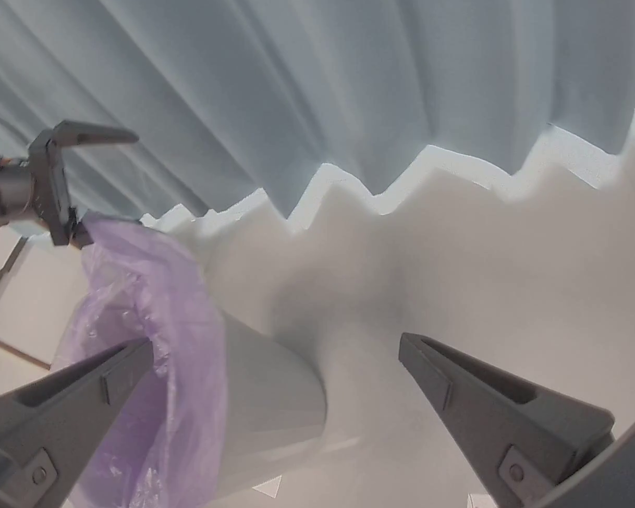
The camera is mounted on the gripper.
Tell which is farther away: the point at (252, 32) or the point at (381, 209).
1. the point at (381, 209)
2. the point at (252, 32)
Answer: 1. the point at (381, 209)
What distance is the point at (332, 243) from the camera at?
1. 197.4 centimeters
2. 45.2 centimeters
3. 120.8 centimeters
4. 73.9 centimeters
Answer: 2. 45.2 centimeters
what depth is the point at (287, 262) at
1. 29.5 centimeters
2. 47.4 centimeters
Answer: 2. 47.4 centimeters
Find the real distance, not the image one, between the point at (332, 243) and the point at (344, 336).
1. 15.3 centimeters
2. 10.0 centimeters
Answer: 1. 15.3 centimeters
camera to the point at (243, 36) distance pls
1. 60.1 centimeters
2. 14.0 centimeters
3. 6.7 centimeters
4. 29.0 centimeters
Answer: 4. 29.0 centimeters
